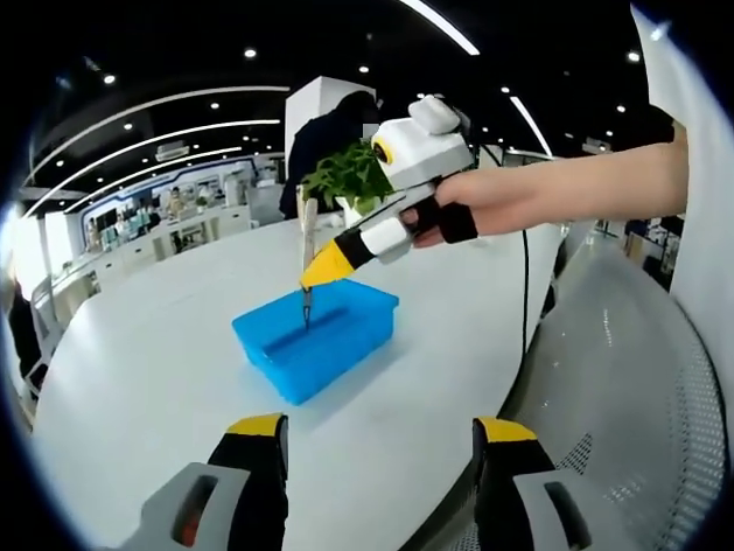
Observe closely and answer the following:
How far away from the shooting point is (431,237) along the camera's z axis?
0.781 ft

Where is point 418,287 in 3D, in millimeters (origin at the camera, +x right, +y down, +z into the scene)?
(93, 22, 439)

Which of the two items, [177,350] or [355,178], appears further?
[355,178]

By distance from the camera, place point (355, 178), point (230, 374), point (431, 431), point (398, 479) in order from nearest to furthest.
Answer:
point (398, 479) → point (431, 431) → point (230, 374) → point (355, 178)

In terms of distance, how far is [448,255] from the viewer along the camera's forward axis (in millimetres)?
611

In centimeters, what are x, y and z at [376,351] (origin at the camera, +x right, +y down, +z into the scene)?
(1.1, 9.1, 28.4)

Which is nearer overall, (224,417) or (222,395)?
(224,417)

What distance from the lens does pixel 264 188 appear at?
7.988ft

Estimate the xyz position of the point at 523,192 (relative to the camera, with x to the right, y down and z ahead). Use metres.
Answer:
(0.124, -0.071, 0.162)

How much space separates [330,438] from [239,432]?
127mm

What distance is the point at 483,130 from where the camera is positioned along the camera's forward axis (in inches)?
150.82

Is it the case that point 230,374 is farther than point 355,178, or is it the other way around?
point 355,178

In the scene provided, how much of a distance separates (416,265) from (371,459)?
0.436 metres

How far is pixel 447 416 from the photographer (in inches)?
7.53

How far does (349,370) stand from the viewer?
25.7cm

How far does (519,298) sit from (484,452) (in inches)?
15.87

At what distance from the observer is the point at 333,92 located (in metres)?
2.560

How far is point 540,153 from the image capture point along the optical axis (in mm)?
3795

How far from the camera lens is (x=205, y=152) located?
12.476 feet

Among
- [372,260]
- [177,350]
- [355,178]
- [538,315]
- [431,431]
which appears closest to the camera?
[431,431]

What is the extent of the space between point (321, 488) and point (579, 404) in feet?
0.859

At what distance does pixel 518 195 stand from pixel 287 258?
1.870 feet

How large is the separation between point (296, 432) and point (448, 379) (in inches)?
6.42
